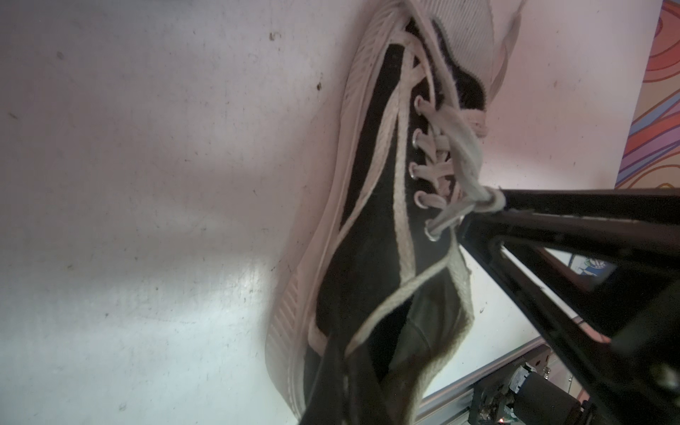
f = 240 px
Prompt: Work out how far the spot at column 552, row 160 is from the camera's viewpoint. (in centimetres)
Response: It's roughly 29 centimetres from the lens.

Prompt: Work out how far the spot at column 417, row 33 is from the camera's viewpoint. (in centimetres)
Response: It's roughly 12 centimetres from the lens.

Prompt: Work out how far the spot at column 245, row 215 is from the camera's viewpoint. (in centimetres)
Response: It's roughly 12 centimetres from the lens.

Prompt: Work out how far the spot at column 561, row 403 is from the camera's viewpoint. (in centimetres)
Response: It's roughly 29 centimetres from the lens.

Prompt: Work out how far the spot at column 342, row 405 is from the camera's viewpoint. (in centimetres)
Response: It's roughly 6 centimetres from the lens.

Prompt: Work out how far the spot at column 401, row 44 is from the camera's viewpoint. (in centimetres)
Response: It's roughly 11 centimetres from the lens.

